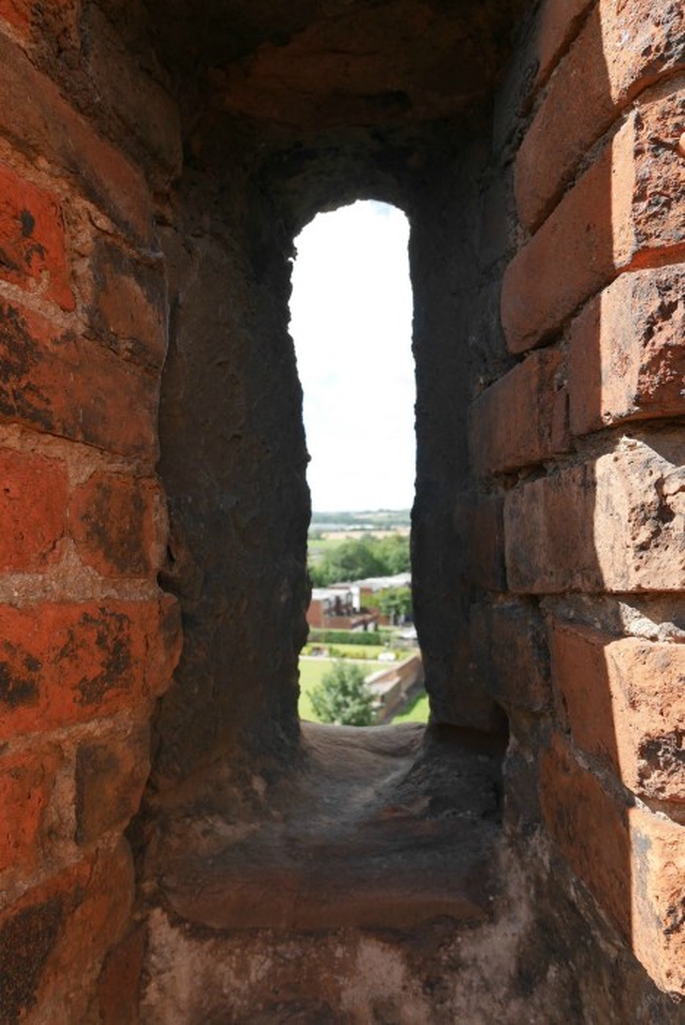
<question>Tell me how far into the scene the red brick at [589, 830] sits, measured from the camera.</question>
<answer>70.6 centimeters</answer>
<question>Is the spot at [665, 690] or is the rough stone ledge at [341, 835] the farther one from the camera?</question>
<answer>the rough stone ledge at [341, 835]</answer>
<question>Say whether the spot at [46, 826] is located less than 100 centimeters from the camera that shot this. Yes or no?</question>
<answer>yes</answer>
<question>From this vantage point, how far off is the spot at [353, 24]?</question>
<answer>77.2 centimeters</answer>
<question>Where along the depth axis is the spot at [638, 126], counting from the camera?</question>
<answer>67.7 centimeters</answer>
